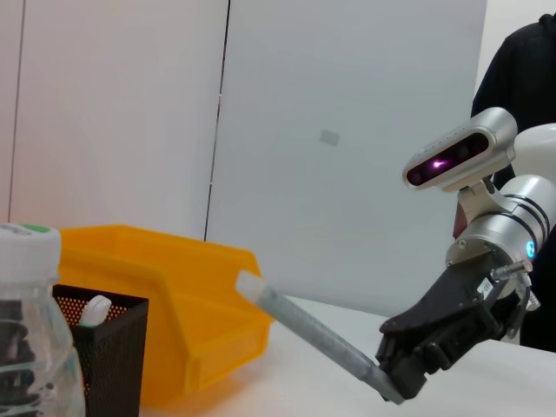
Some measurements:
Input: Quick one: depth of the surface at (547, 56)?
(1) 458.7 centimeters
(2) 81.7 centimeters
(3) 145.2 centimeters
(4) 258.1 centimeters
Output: (2) 81.7 centimeters
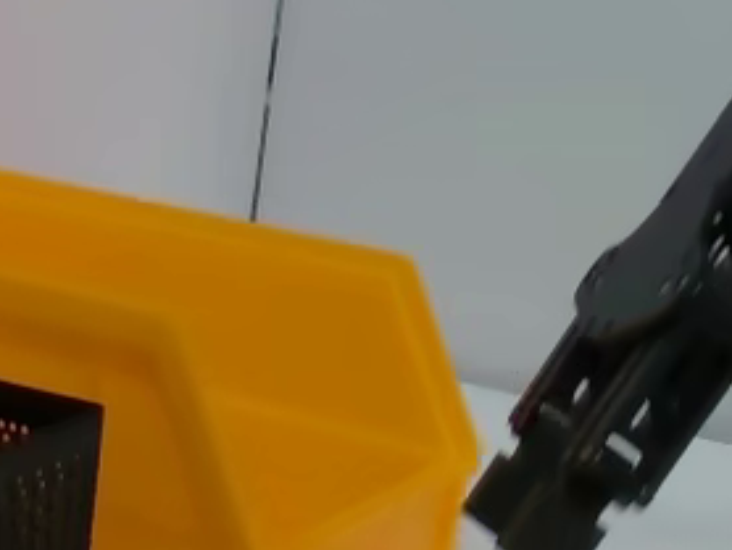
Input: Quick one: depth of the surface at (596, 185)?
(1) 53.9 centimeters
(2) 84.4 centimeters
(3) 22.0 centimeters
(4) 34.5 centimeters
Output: (2) 84.4 centimeters
